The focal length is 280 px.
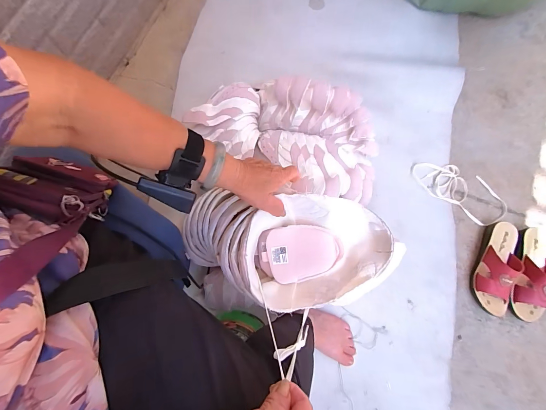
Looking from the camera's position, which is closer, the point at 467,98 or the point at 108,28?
the point at 108,28

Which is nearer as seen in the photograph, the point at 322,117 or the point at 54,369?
the point at 54,369

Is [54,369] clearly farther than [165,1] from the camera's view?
No

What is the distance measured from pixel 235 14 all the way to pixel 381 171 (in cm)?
62.9

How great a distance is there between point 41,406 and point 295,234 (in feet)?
1.025

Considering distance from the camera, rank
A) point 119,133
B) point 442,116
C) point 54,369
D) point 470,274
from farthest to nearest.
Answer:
1. point 442,116
2. point 470,274
3. point 119,133
4. point 54,369

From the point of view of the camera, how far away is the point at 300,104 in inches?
24.95

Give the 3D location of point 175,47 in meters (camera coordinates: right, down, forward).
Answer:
(-0.287, -0.465, 0.833)

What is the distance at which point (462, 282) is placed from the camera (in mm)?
705

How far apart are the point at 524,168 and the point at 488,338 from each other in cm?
46.5

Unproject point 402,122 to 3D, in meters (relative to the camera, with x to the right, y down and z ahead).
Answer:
(0.363, -0.230, 0.792)

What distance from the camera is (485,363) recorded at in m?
0.672

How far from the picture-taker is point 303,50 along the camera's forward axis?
0.841m

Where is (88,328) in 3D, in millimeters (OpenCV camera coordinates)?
(-169, 114, 259)

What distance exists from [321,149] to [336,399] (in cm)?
57.3

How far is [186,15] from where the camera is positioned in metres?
0.855

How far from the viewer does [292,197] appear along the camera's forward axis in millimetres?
407

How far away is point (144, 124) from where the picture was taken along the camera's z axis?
291 mm

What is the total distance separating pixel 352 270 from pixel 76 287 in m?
0.302

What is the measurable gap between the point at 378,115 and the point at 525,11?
0.608 meters

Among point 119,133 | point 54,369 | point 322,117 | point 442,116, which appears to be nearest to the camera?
point 54,369

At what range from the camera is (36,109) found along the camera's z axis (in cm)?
23.5

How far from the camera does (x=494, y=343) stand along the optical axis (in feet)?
2.247
